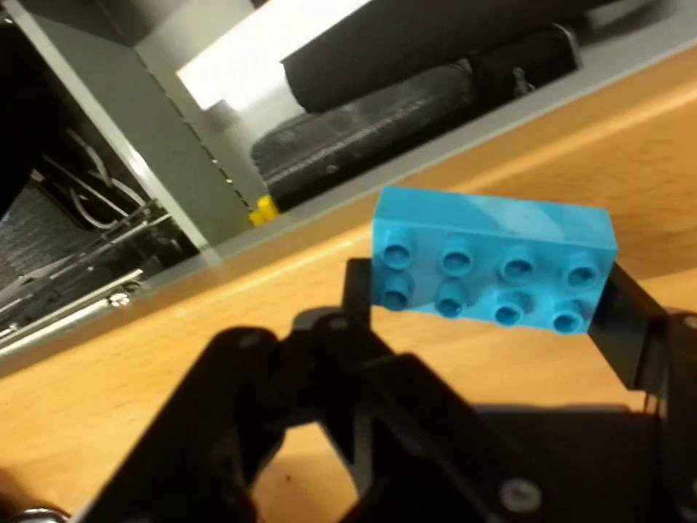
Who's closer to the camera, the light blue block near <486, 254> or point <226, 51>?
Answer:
The light blue block near <486, 254>
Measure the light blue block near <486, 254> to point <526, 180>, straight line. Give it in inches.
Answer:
1.7 inches
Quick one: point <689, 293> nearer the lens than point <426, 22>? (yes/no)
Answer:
Yes
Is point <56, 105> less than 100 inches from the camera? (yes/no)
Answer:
Yes
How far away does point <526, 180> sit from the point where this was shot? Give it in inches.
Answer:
6.6 inches
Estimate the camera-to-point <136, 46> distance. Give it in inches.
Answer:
14.1 inches
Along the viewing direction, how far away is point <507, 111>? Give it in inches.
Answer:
8.6 inches
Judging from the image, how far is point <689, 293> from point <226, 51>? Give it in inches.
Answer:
10.4 inches
